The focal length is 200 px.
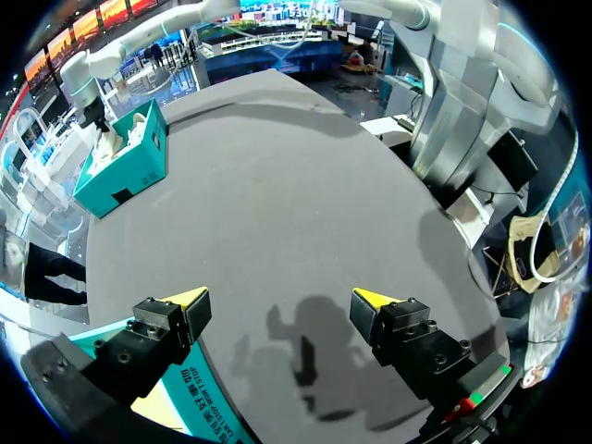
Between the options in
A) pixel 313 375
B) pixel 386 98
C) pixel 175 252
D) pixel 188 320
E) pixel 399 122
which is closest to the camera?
pixel 188 320

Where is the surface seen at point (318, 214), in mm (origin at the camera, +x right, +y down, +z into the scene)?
(57, -15, 390)

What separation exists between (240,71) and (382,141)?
2211 mm

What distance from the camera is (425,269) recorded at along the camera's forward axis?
12.59 inches

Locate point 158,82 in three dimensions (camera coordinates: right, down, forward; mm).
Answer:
(-2035, -2151, 1929)

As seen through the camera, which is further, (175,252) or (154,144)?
(154,144)

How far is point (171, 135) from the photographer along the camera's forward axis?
0.574 metres

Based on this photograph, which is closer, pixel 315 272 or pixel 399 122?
pixel 315 272

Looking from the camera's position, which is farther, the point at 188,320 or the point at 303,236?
the point at 303,236

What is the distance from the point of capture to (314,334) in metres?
0.281

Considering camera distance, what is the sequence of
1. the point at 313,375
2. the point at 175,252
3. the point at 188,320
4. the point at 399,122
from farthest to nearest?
the point at 399,122, the point at 175,252, the point at 313,375, the point at 188,320

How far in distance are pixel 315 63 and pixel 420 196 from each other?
10.011ft

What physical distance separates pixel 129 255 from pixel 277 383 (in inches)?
16.89

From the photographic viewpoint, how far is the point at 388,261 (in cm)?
33.5

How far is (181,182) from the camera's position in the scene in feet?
1.483

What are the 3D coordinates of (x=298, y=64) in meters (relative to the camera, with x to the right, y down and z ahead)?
(0.123, -2.320, 2.202)

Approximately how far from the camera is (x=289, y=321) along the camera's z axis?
0.965ft

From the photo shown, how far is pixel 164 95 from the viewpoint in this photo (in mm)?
2081

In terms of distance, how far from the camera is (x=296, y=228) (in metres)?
0.377

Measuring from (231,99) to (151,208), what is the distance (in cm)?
54.7

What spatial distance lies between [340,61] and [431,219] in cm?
346.3

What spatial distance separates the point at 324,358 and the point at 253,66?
114.27 inches

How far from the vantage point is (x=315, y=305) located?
1.002ft
